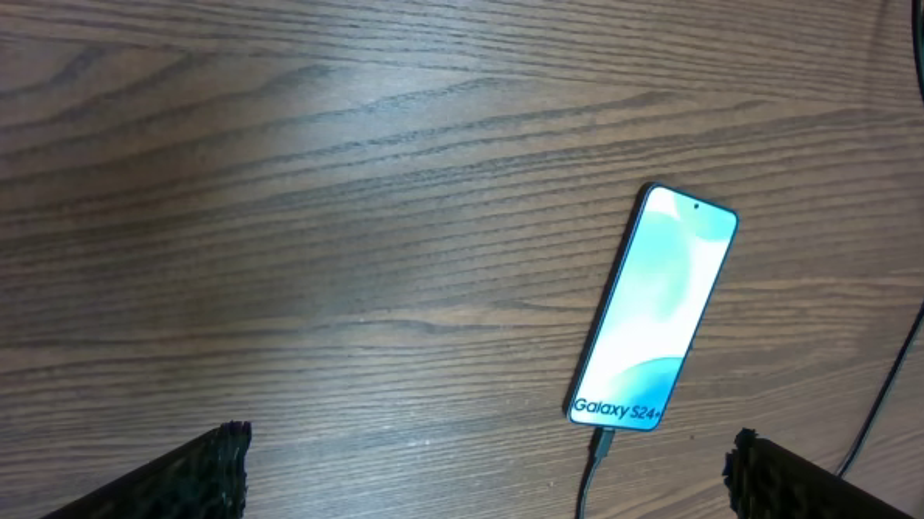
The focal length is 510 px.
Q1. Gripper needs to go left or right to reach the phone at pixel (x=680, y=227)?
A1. Right

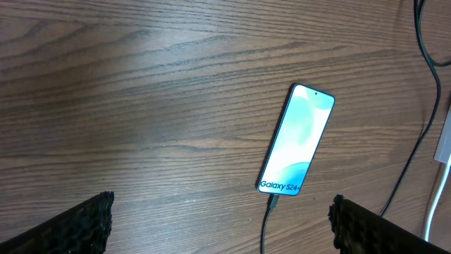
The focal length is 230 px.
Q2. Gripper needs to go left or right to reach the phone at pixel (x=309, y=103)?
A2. Right

